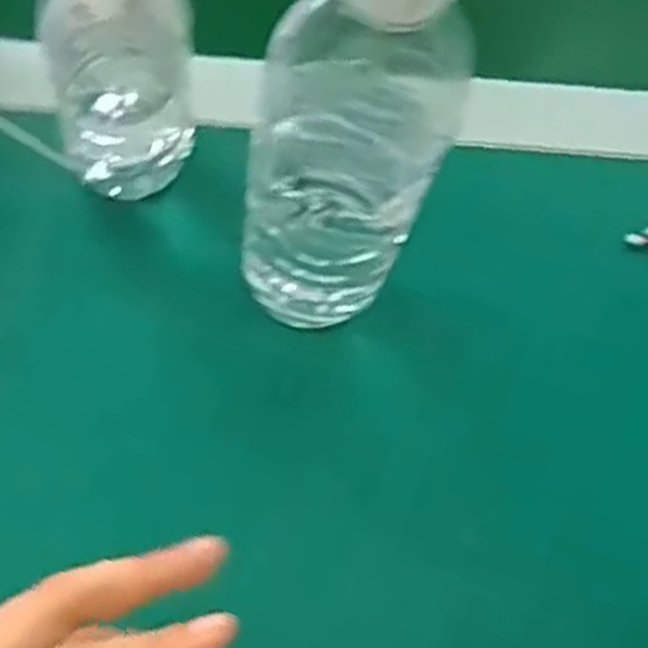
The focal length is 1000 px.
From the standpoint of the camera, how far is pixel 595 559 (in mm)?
456

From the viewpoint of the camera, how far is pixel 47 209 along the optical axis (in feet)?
1.508

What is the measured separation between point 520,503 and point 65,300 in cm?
22.3

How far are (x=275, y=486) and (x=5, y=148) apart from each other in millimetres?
204

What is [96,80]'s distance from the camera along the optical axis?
43.2 cm

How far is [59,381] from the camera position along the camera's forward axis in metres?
0.433

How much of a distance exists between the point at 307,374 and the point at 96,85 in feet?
0.523

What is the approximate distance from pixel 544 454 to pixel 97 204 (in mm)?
235

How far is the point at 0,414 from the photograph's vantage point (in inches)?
16.66

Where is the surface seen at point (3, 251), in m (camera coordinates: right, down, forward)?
(-0.149, -0.033, 0.450)

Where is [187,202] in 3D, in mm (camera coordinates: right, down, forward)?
(-65, -58, 467)

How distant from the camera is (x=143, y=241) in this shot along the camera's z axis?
1.517 feet

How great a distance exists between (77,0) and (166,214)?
0.110 meters

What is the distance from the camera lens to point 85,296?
1.476ft

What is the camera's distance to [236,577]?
1.369ft

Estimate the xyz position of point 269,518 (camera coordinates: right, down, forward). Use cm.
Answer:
(-2.4, 8.0, 42.5)

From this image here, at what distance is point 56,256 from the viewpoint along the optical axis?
454 mm
